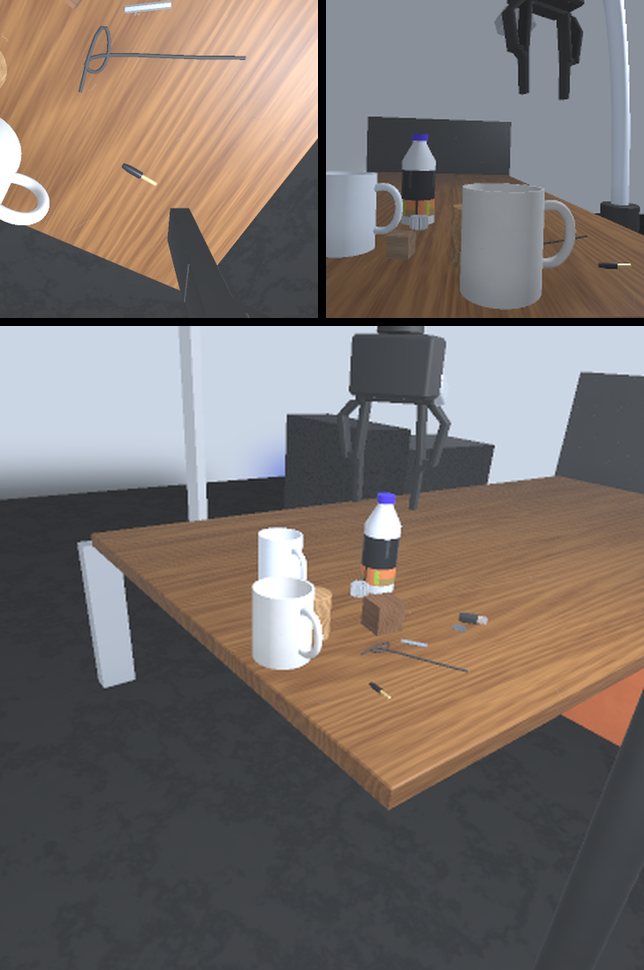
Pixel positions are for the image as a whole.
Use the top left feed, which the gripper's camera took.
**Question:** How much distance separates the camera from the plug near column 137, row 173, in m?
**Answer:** 0.352 m

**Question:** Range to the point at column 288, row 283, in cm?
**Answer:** 154.7 cm

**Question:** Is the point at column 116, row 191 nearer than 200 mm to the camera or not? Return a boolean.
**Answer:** false

